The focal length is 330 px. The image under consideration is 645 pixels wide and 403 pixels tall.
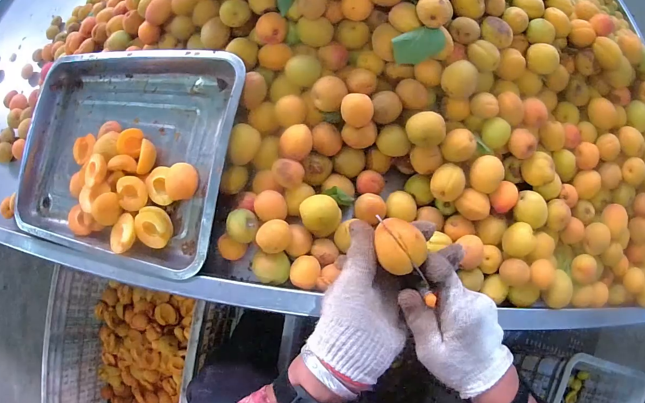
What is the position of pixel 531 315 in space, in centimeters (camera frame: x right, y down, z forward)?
(25.8, 13.8, 33.5)

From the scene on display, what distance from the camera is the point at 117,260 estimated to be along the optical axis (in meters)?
0.33

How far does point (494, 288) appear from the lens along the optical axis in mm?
349

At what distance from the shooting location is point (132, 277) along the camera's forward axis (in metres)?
0.33

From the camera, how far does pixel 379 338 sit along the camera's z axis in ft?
0.79

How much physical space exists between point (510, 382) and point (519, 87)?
1.159 feet

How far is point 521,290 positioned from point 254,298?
0.31m

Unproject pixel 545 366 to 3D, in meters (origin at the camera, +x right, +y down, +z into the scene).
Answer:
(0.487, 0.357, 0.539)

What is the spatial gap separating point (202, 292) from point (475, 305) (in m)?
0.27

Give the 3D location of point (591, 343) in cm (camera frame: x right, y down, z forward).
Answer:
(82.0, 42.2, 69.4)

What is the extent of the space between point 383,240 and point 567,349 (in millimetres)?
905

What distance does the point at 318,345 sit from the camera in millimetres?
244

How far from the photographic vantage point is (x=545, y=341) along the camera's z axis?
2.416 ft

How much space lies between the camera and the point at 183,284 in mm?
330

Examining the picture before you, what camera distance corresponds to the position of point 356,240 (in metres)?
0.26

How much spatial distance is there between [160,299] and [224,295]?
43.2cm

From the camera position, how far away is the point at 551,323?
1.086 feet
